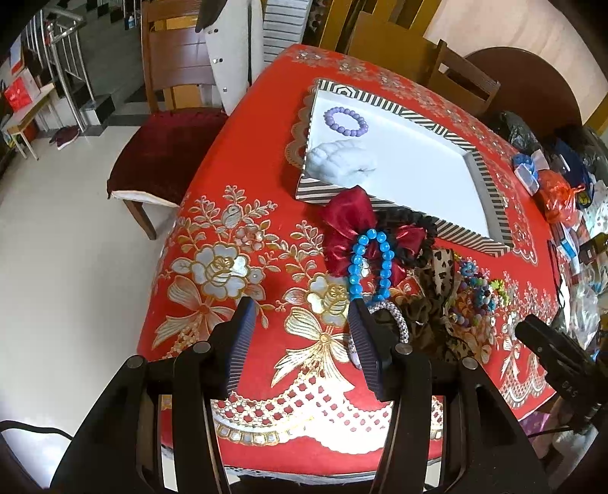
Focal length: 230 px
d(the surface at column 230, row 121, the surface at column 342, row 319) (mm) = 281
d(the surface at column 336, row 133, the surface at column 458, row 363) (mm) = 302
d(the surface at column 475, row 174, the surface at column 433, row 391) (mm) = 436
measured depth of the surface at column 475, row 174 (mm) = 335
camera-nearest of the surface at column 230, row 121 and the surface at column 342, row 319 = surface at column 342, row 319
